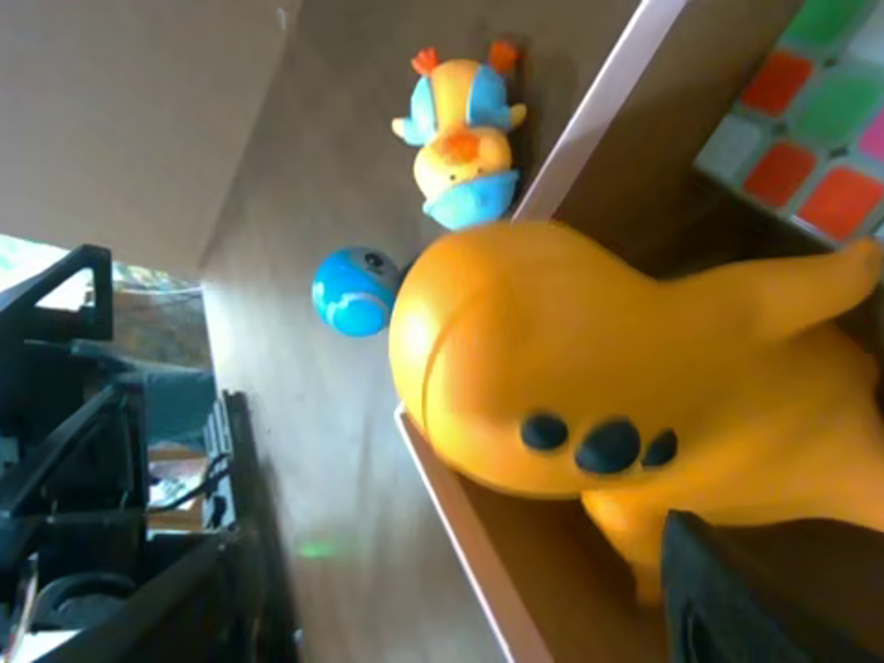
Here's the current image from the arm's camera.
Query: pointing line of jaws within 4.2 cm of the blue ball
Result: No.
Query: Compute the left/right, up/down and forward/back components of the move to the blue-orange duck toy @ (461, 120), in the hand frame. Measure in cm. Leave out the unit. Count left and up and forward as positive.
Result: [-0.6, +4.0, +27.5]
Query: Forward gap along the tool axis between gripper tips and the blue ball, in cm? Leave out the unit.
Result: 28.4
